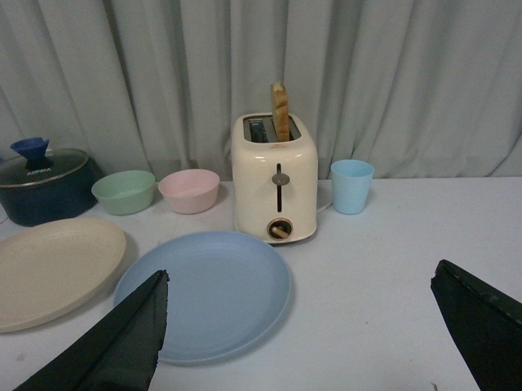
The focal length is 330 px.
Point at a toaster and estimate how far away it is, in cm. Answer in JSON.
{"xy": [274, 173], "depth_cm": 45.4}
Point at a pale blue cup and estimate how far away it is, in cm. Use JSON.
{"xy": [354, 185], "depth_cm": 56.2}
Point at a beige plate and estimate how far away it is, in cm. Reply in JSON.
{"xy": [57, 264], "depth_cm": 49.3}
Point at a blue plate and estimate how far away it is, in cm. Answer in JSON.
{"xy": [231, 281], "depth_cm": 45.5}
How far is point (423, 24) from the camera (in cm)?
54.2
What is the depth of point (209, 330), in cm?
38.7
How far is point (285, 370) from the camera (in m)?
0.345
